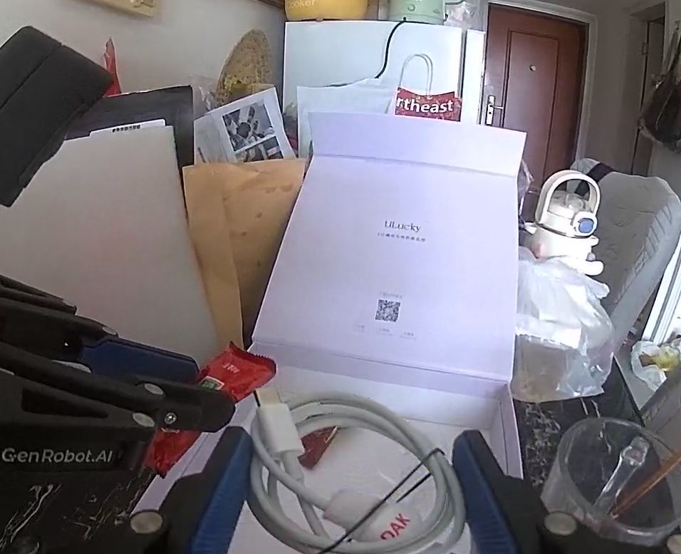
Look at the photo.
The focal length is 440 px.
Q: Estimate how far the spot at (x=324, y=195) lies from the spot at (x=539, y=174) in the physical scene. No need to be exact.
A: 152 inches
Q: Does the gap between the lens and the spot at (x=539, y=174) exceed 60 inches? Return a boolean.
A: true
Q: So how far is the spot at (x=69, y=187) from the spot at (x=43, y=306)? No need to be exact.
A: 8 inches
Q: Find the depth of the spot at (x=43, y=306). No need to be exact.
A: 6 inches
Q: how far away is the spot at (x=653, y=346) from the camera in this shot
No need to be exact.
A: 67 inches
Q: Would you say the spot at (x=324, y=195) is behind the spot at (x=541, y=37), depth-wise, from the camera's view? Return a boolean.
A: false
Q: Please tell me the depth of the spot at (x=69, y=187) as seen from the camera. No need to be exact.
A: 12 inches
Q: Tell me the distance from the viewpoint to the spot at (x=343, y=548). No need to be exact.
A: 3 inches
